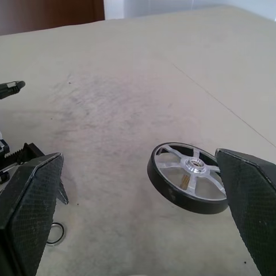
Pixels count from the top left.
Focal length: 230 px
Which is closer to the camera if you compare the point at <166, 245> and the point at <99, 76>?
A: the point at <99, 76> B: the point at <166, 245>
B
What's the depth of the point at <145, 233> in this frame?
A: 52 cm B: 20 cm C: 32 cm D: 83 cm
B
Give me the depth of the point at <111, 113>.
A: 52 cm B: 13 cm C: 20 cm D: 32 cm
D
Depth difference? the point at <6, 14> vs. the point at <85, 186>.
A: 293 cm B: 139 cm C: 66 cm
C
